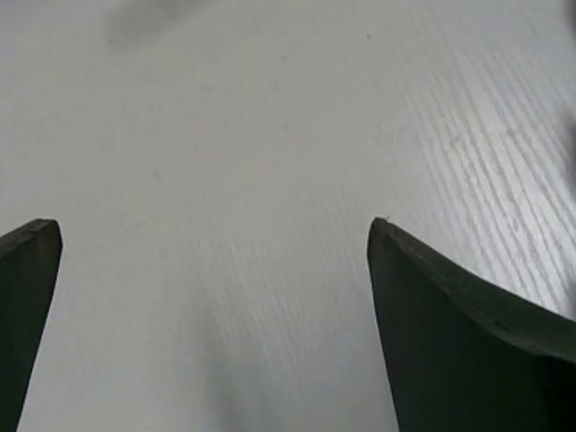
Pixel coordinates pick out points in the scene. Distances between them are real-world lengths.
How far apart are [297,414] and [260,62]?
195 mm

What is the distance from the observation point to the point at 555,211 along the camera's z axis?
29.3 centimetres

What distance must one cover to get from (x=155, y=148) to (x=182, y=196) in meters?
0.036

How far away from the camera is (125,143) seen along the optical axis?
369 mm

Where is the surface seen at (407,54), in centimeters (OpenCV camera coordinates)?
(6.4, -8.8, 32.6)

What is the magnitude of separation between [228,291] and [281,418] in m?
0.071

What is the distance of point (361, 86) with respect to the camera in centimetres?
33.0

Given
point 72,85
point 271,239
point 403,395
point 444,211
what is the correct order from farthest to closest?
point 72,85, point 271,239, point 444,211, point 403,395

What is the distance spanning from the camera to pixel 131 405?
0.338 metres

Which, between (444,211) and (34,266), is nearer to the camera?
(34,266)

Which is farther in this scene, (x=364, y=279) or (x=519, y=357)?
(x=364, y=279)

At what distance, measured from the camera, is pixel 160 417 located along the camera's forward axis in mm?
332

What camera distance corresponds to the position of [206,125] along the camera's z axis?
0.354 m

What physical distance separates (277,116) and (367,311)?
0.118 m

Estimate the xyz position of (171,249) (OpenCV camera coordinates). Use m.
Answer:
(-0.068, 0.019, 0.347)

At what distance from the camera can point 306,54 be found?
0.343 metres

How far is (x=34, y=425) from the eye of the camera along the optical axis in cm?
35.3

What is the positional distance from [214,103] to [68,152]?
0.346 feet

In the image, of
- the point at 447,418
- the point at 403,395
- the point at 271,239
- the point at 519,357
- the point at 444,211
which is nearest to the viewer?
the point at 519,357

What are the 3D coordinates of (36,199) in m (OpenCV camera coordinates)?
(-0.165, -0.011, 0.382)

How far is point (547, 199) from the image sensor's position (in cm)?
29.4

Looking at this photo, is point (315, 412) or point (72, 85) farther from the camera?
point (72, 85)

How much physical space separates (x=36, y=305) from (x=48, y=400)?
0.261 metres
